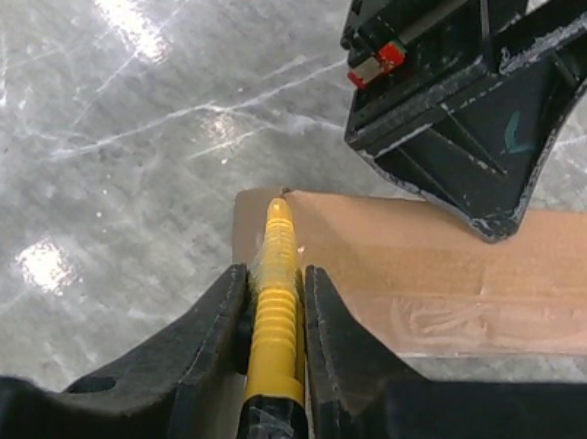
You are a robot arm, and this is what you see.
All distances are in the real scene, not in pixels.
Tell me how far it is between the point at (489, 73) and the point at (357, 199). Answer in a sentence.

A string stretched from the point at (489, 73) to the point at (357, 199) would measure 8.5 cm.

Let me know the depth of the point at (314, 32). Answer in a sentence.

Measured from the camera, the point at (314, 32) is 40.1 cm away.

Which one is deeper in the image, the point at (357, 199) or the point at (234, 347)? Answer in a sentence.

Between the point at (357, 199) and the point at (234, 347), the one that lies farther from the camera is the point at (357, 199).

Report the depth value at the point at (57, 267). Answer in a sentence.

In camera coordinates, the point at (57, 267) has a depth of 37.5 cm.

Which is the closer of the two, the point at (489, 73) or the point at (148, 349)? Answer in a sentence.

Weighing the point at (489, 73) against the point at (148, 349) for camera distance, the nearer is the point at (148, 349).

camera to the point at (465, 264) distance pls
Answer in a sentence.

Looking through the camera, the point at (465, 264) is about 22.5 cm away.

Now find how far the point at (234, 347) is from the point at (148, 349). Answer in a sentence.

The distance of the point at (148, 349) from the point at (234, 347) is about 2.0 cm.

